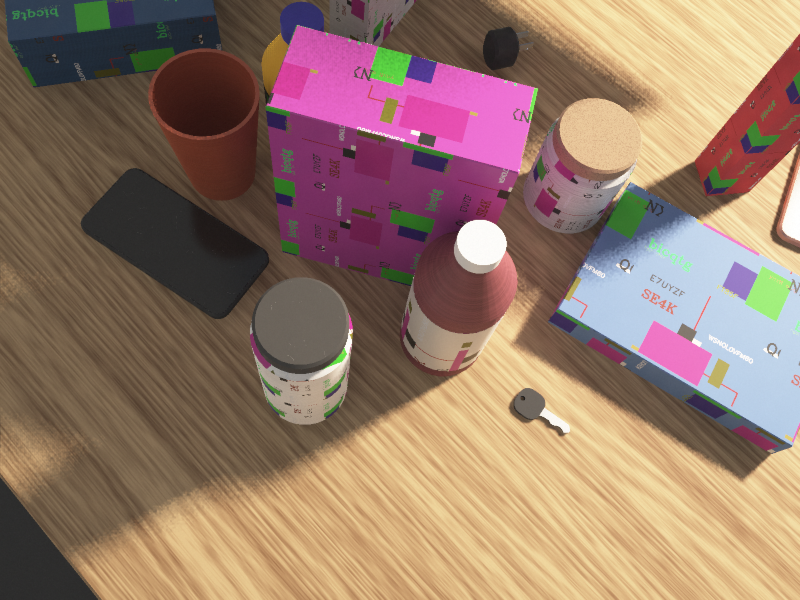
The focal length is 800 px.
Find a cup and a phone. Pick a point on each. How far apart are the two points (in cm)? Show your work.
Cup: at (209, 109), depth ≈ 64.2 cm
Phone: at (176, 242), depth ≈ 64.2 cm
Offset in the image plane ≈ 11.1 cm
Depth offset = 64.2 - 64.2 = 0.0 cm
Total distance = √(offset in the image plane² + depth offset²) = √(11.1² + 0.0²) = 11.1 cm
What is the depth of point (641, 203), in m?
0.667
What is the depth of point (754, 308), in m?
0.641
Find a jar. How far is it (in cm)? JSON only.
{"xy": [302, 349], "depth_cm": 47.2}
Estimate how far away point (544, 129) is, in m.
0.723
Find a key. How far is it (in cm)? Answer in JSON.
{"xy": [536, 408], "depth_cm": 62.3}
